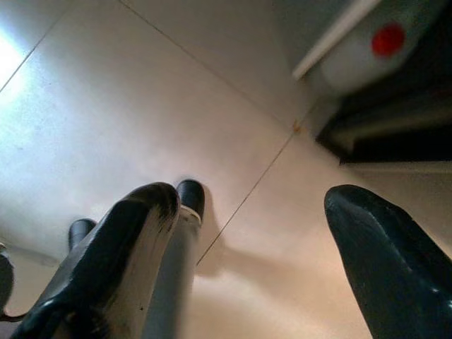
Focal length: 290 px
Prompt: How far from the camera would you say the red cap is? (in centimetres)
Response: 43.9 cm

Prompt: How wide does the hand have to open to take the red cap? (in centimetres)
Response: 5.7 cm

